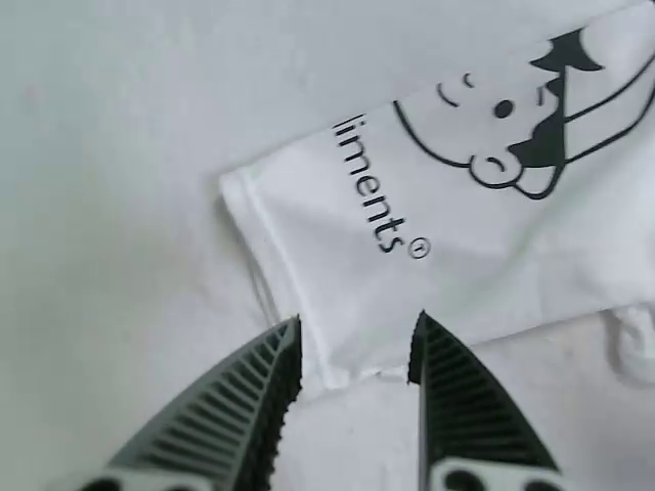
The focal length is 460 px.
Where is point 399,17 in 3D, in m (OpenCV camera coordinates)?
(0.039, -0.126, 0.256)

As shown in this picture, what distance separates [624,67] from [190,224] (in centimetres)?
25.0

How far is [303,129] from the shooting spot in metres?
0.27

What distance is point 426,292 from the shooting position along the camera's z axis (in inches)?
10.09

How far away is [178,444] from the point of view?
0.277 feet

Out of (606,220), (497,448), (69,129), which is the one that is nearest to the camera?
(497,448)

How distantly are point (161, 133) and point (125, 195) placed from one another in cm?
4.4

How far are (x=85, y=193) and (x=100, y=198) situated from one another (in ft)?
0.04

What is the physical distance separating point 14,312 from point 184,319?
117mm

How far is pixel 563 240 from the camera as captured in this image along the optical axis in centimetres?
24.5

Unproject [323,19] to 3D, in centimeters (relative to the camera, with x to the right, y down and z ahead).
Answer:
(-0.3, -12.8, 26.3)

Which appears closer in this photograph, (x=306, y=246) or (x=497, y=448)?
(x=497, y=448)

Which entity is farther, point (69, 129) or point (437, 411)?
point (69, 129)

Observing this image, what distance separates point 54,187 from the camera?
293 mm

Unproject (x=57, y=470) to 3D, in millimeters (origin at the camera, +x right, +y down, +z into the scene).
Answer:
(-173, 144, 296)

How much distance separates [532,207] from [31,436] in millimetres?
338

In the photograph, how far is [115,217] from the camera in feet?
0.94

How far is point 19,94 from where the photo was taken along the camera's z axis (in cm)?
29.7

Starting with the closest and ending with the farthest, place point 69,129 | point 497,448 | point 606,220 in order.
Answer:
point 497,448
point 606,220
point 69,129

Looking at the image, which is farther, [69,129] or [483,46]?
[69,129]

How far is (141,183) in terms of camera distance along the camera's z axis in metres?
0.28

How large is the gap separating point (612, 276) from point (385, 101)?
15.2 cm

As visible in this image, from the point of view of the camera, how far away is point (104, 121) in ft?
0.94
